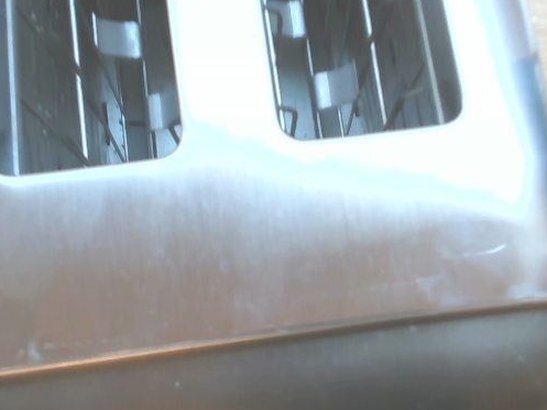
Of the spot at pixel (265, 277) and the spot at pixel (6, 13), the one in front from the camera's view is the spot at pixel (265, 277).
